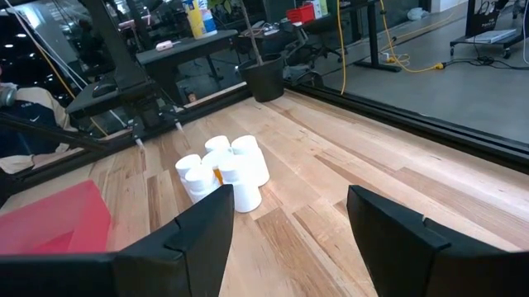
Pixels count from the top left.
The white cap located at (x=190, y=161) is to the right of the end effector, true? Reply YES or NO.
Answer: NO
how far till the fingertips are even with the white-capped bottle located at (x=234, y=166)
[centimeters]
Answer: 20.8
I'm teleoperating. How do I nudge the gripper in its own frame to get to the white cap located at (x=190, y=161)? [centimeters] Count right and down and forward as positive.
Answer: [-12.2, 9.2, 25.0]
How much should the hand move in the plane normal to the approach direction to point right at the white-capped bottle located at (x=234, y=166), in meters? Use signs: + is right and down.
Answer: [-0.055, 0.081]
